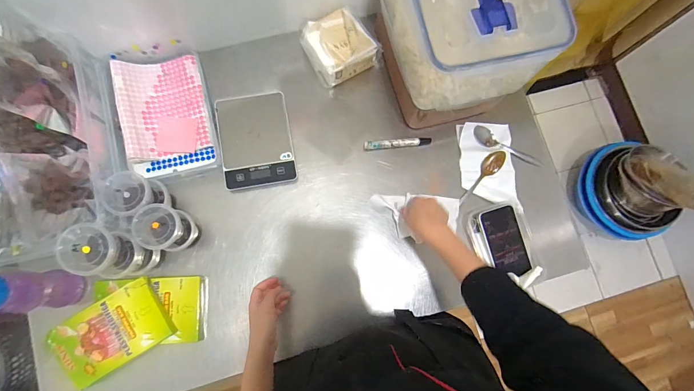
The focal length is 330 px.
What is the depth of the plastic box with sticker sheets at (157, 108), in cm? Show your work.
Edges: (153, 63), (176, 174)
Actual size ≈ 23.1 cm
Size in pixels = √((176 - 153)² + (174 - 63)²) = 113 px
Distance = focal length · actual size / size in pixels = 330 · 23.1 / 113 = 67.5 cm
